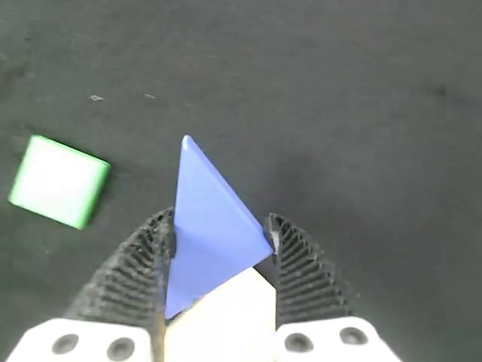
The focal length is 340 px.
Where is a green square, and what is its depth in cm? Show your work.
Pixel: (59, 181)
Endpoints: (45, 216), (73, 147)
Apparent size = √((73 - 45)² + (216 - 147)²) = 74 px
Real size ≈ 3.6 cm
Distance from the camera = focal length × real size / apparent size = 340 × 3.6 / 74 = 16.5 cm
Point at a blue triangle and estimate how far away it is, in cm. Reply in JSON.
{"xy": [205, 192], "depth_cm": 11.5}
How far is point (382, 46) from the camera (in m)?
0.176
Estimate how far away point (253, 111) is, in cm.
17.5
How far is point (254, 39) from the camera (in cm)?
17.0
